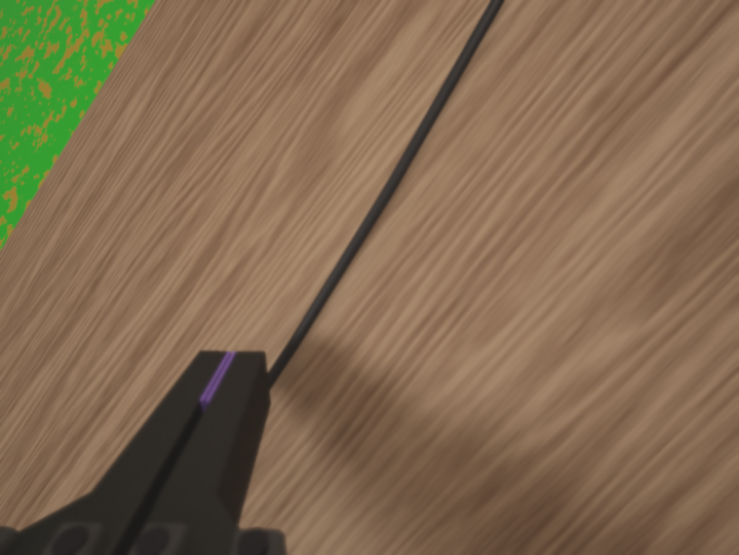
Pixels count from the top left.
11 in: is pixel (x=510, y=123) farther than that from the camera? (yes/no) No.
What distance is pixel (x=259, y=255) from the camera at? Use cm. Estimated at 14.7 cm.
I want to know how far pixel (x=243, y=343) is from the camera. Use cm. The depth is 14.2 cm.
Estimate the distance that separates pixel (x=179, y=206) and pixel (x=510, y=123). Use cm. My estimate is 13.7 cm.
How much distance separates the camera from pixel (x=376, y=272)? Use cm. Pixel (x=376, y=272) sits about 12.4 cm away.
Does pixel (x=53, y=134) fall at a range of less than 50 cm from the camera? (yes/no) Yes.
